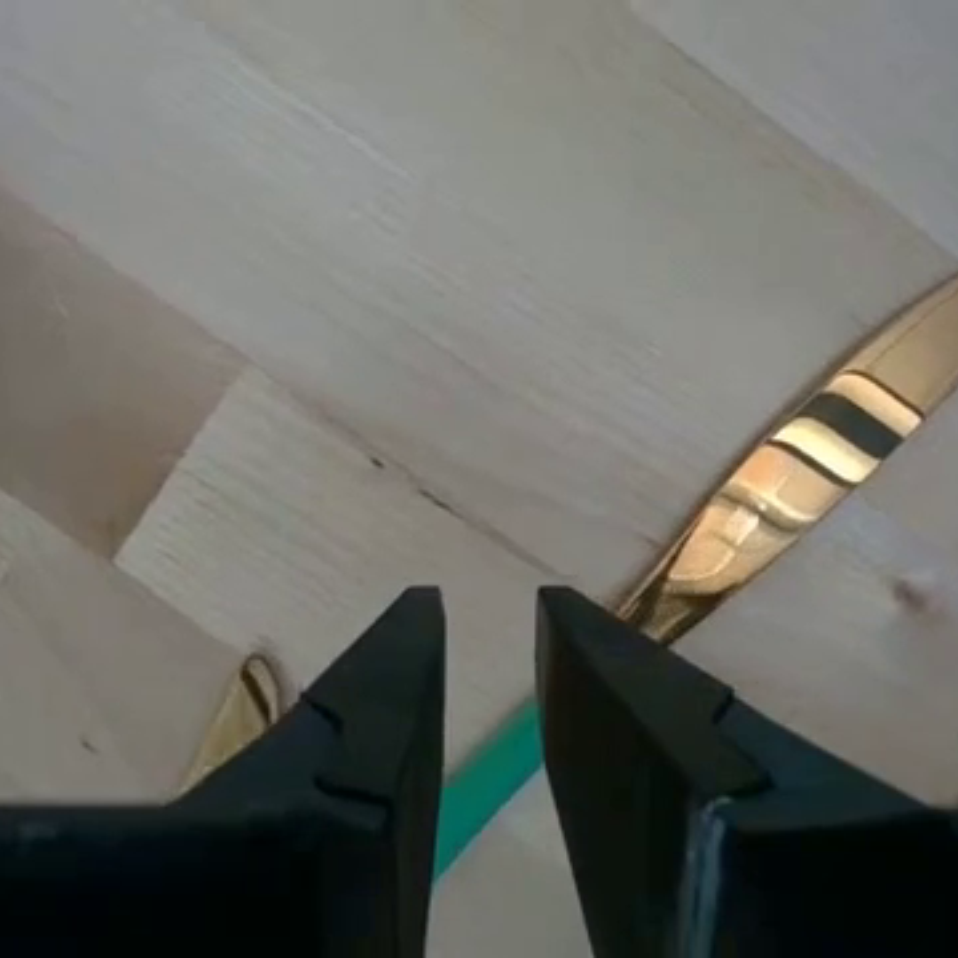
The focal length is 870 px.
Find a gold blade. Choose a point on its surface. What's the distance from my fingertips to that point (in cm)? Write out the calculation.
Where the fingertips would meet: at (499, 628), depth ≈ 10.9 cm
Gold blade: at (828, 443), depth ≈ 16.7 cm
Ahead = object depth − fingertip depth = 16.7 − 10.9 = 5.8 cm
Right of the fingertips ≈ 6.9 cm
Down from the fingertips ≈ -2.6 cm
Distance = √(ahead² + right² + down²) = √(5.8² + 6.9² + (-2.6)²) = 9.4 cm
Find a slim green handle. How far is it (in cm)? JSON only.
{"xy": [504, 762], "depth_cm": 17.0}
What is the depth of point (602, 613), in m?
0.09
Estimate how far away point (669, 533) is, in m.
0.17
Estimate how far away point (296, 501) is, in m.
0.17
